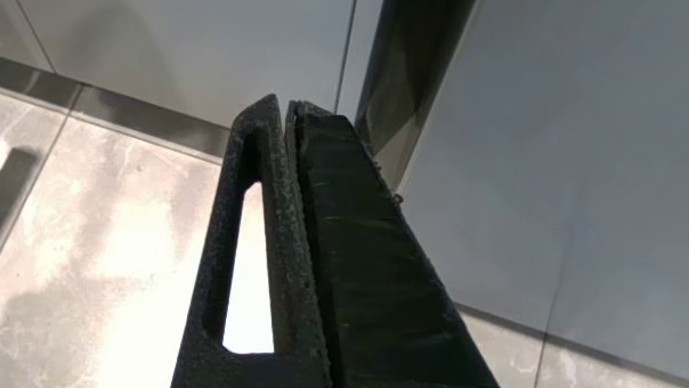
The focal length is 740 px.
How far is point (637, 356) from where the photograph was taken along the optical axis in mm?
838

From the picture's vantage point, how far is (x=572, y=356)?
85.5cm

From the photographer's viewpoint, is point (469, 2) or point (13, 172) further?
point (13, 172)

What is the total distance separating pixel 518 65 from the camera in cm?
42.5

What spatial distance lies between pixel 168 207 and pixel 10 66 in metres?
0.300

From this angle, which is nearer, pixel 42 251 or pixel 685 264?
pixel 685 264

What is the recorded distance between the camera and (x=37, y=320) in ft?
2.624

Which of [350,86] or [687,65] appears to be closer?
[687,65]

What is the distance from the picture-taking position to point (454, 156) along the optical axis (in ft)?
1.793

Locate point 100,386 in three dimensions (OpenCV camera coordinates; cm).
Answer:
(-26.6, 20.9, 78.0)

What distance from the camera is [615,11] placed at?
1.192ft

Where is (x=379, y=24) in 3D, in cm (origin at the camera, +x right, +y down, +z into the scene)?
(2.5, -13.4, 58.5)

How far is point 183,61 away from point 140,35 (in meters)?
0.050

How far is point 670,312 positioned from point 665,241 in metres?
0.148

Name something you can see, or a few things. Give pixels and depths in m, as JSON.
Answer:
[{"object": "tiled floor", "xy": [92, 288], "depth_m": 0.815}]

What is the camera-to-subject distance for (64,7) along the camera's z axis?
2.258 ft

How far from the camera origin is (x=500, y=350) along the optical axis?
0.857m

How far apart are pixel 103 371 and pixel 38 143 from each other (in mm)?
297
